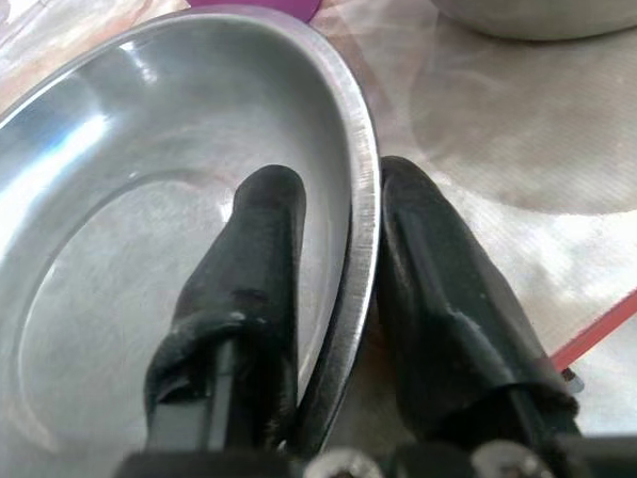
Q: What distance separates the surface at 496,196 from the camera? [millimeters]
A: Somewhere near 106 mm.
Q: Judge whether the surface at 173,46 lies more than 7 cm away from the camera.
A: yep
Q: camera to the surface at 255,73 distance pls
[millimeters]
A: About 139 mm.
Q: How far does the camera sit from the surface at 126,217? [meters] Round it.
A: It's roughly 0.16 m from the lens.
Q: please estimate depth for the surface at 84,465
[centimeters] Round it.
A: It's roughly 12 cm from the lens.
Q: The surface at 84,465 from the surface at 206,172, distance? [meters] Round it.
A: About 0.10 m apart.
